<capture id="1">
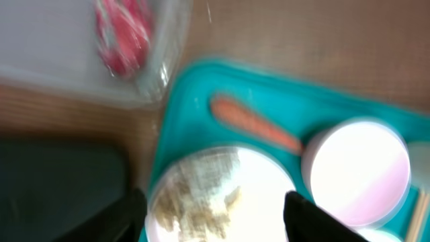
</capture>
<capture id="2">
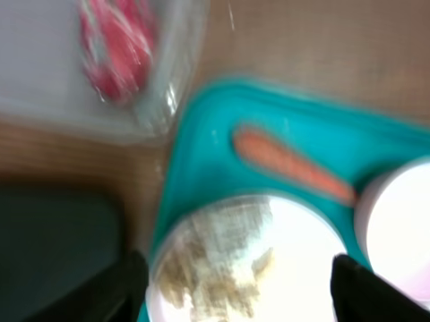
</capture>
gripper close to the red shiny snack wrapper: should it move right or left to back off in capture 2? Right
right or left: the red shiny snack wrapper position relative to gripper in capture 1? Left
